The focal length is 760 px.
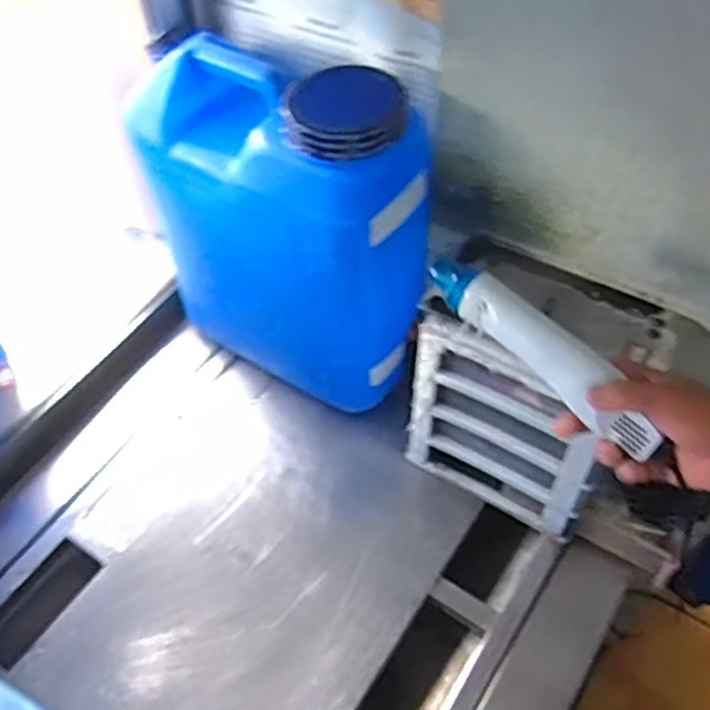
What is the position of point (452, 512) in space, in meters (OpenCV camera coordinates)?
(0.117, 0.190, 0.907)

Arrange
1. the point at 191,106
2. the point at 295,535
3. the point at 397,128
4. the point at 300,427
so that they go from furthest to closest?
the point at 300,427
the point at 295,535
the point at 191,106
the point at 397,128

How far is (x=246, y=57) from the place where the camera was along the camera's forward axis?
29.92 inches

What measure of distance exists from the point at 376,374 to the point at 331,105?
1.126 feet

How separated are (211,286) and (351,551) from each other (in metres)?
0.353

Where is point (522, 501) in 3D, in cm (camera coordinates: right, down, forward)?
(19.2, 16.9, 86.9)

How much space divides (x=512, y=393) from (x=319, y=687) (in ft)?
1.195

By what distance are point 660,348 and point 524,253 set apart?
0.173m

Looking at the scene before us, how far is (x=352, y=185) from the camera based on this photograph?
708 millimetres

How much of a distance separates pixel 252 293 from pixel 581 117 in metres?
0.389

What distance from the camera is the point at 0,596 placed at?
34.23 inches

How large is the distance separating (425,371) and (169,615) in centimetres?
39.5

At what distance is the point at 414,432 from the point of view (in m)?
0.890

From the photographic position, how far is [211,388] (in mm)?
1052

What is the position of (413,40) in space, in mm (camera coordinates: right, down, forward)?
(58, -315, 756)

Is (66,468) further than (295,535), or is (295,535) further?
(66,468)

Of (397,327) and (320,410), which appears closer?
(397,327)

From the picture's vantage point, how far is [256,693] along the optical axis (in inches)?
30.94

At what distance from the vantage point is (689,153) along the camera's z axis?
64.6 cm

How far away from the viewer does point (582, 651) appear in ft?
2.737

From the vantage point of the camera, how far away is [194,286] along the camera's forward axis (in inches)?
37.44

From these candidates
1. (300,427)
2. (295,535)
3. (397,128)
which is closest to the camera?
(397,128)

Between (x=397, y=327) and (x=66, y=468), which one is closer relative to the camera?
(x=397, y=327)
